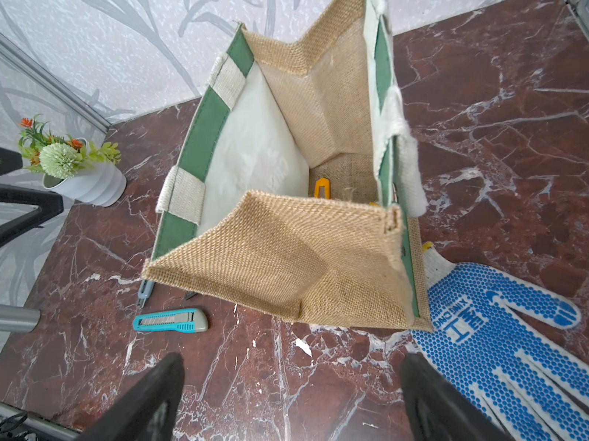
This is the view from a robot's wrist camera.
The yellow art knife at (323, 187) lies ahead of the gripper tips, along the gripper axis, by 325 mm.
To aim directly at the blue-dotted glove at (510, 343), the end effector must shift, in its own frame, down.
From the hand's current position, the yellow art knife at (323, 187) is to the right.
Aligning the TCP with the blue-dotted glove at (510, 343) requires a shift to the right.
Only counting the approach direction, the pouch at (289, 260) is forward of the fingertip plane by 121 mm.
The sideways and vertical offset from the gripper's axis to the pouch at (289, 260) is 2 mm left and 39 mm down.
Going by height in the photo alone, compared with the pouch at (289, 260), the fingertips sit lower.
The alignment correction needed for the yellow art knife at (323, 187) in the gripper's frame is 51 mm right and 47 mm down.
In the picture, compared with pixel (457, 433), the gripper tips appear higher.
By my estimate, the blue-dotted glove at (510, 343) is 256 mm from the camera.
